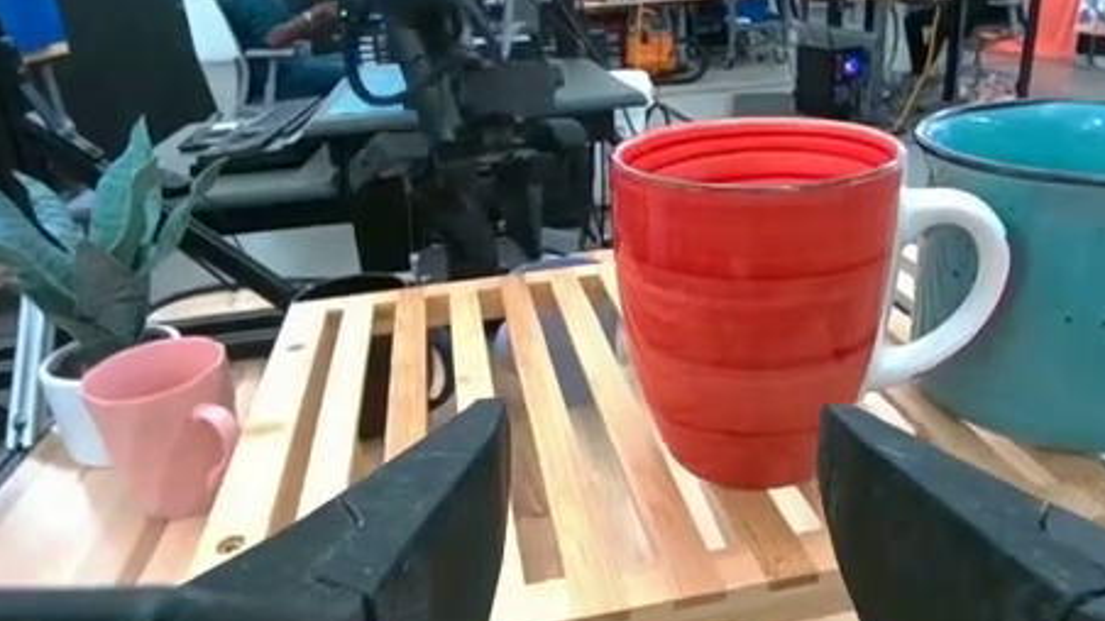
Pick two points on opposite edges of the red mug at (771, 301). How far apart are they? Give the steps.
Actual span ≈ 11.9 cm
Endpoints: (625, 314), (1002, 281)
Apparent span = √((1002 − 625)² + (314 − 281)²) = 378 px
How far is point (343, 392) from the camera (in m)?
0.354
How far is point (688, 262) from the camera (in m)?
0.224
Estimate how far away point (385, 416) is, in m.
0.351
